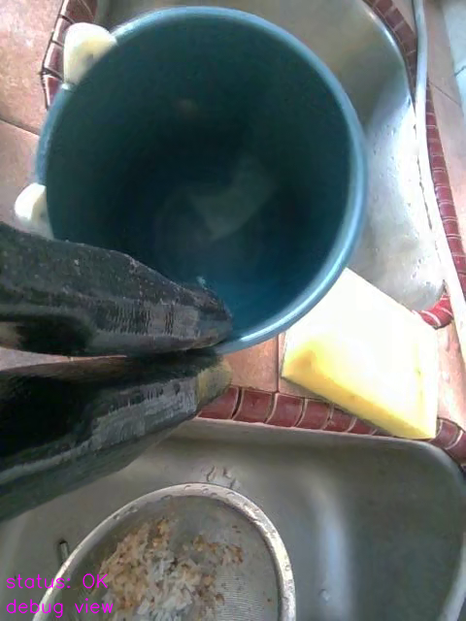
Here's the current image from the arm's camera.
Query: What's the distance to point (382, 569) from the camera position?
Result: 32.0 centimeters
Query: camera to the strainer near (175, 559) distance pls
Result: 29.3 centimeters
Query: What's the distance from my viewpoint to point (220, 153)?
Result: 15.0 centimeters
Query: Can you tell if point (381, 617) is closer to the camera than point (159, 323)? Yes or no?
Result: no
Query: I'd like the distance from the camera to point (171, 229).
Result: 16.1 centimeters
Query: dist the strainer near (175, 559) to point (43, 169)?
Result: 29.7 centimeters
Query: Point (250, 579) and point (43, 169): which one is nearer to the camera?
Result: point (43, 169)
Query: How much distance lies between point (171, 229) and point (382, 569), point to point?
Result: 32.8 centimeters
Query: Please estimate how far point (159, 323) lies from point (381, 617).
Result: 37.0 centimeters
